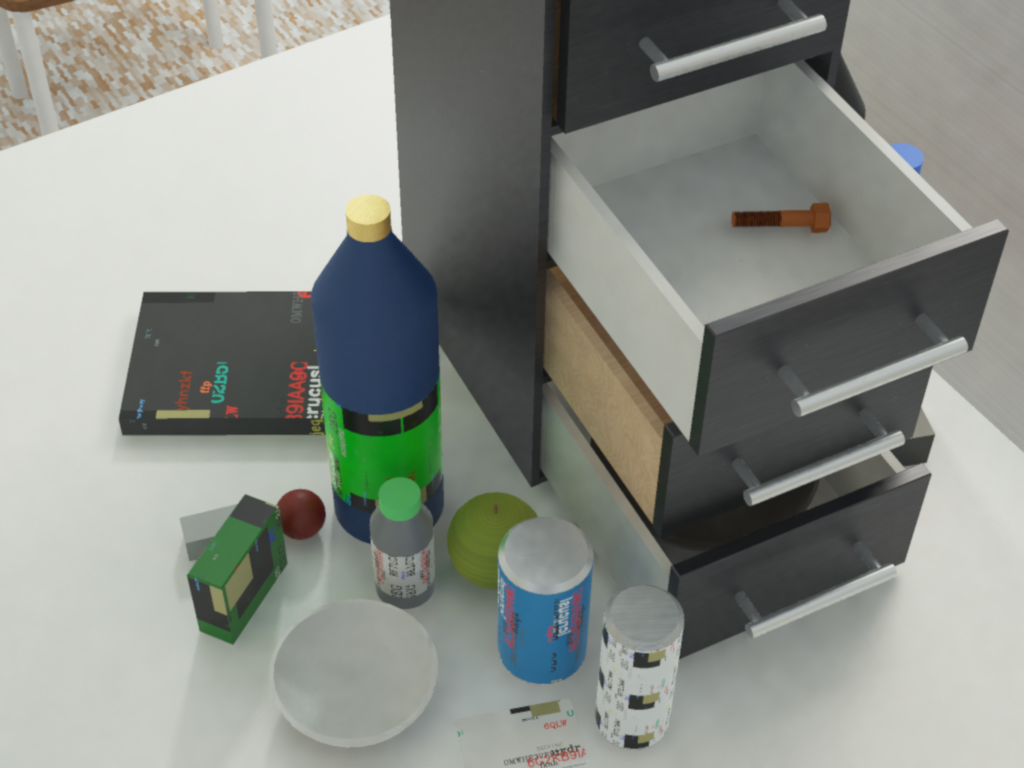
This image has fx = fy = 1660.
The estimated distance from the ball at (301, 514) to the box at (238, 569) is 0.09 metres.
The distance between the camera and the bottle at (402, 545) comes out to 1.20 metres.
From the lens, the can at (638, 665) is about 1.09 metres away.
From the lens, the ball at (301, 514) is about 1.27 metres away.
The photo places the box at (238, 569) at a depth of 1.20 metres.
